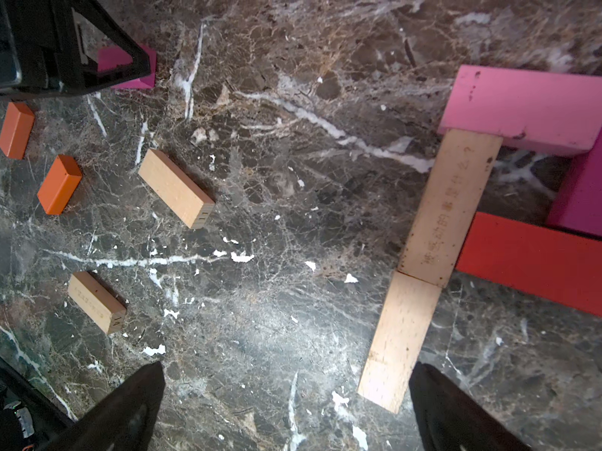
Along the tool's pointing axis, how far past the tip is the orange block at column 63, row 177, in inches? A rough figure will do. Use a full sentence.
Counting only the direction the gripper points, the orange block at column 63, row 177 is ahead of the jaw tips by 8 inches.

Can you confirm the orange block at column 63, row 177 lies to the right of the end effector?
nope

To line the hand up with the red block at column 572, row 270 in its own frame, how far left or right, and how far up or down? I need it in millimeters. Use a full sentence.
Aligning the claw with the red block at column 572, row 270 in the tool frame takes 129 millimeters to the right and 23 millimeters up.

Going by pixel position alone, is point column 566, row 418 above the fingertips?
Nope.

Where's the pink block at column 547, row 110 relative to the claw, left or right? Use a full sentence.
Relative to my fingers, the pink block at column 547, row 110 is on my right.

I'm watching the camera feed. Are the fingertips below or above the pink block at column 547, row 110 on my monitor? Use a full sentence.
The fingertips appear below the pink block at column 547, row 110 in the picture.

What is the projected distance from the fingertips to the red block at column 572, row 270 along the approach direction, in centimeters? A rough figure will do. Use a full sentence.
The along-axis distance from the fingertips to the red block at column 572, row 270 works out to 3 centimeters.

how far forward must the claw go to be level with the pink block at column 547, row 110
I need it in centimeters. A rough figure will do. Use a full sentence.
Along the tool axis, the pink block at column 547, row 110 sits beyond the tool tip by 6 centimeters.

